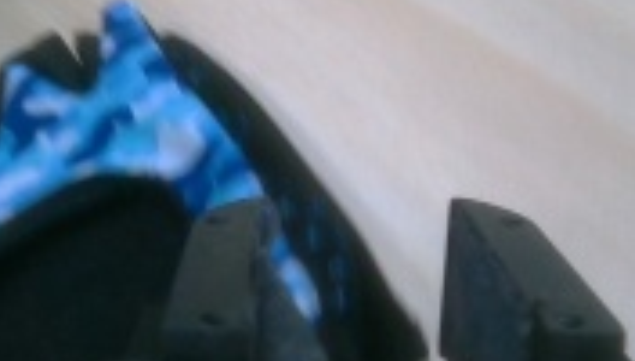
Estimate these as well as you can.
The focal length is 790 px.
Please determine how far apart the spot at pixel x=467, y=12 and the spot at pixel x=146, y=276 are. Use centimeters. around 10.2 centimeters
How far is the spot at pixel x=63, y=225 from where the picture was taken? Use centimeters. around 16.2 centimeters
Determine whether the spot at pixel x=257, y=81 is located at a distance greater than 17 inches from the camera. nope
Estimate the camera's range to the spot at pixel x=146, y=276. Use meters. around 0.158 meters
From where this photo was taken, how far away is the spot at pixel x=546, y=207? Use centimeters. around 17.2 centimeters
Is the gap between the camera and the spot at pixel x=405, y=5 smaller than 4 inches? nope
